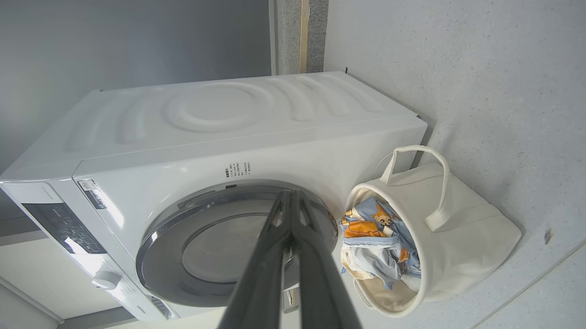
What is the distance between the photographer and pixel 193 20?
66.2cm
